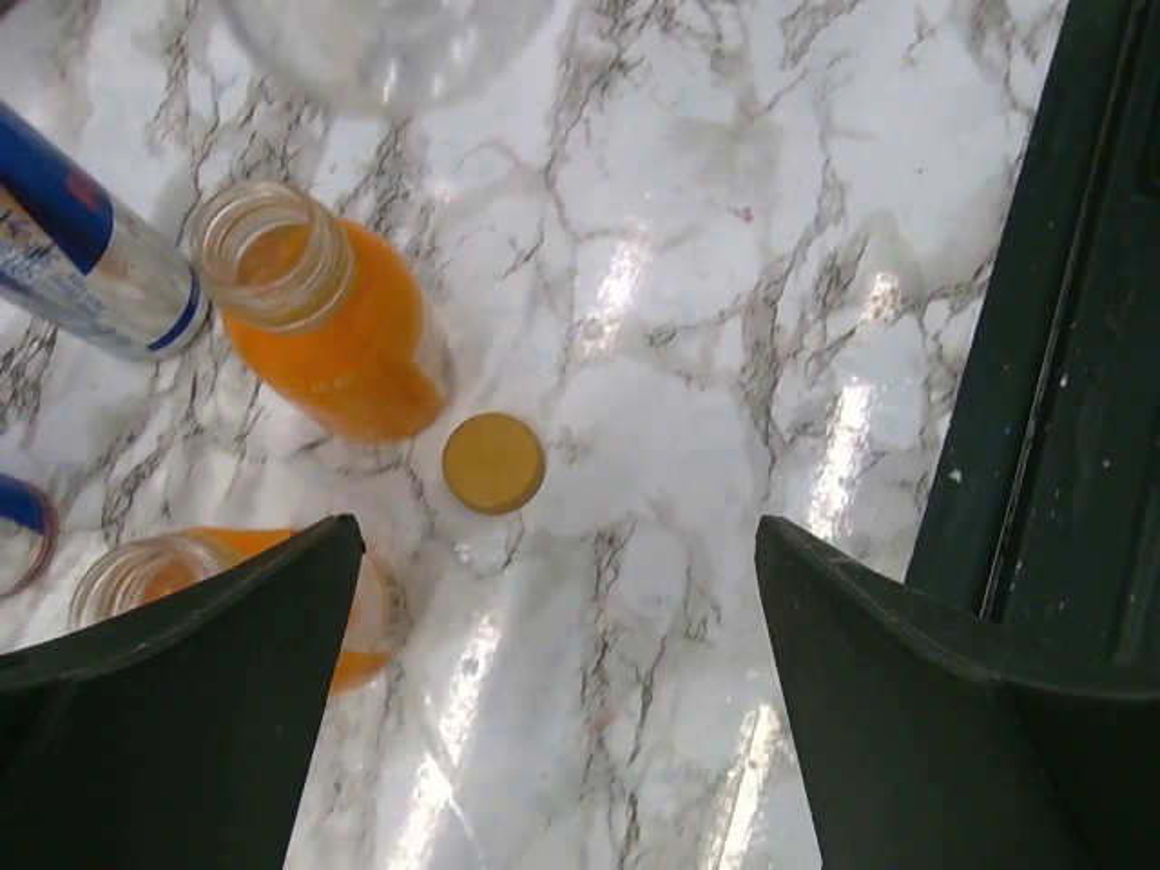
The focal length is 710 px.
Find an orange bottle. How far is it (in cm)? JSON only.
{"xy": [323, 309], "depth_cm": 20.1}
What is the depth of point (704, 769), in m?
0.26
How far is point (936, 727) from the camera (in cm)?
7.5
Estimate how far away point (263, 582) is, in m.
0.11
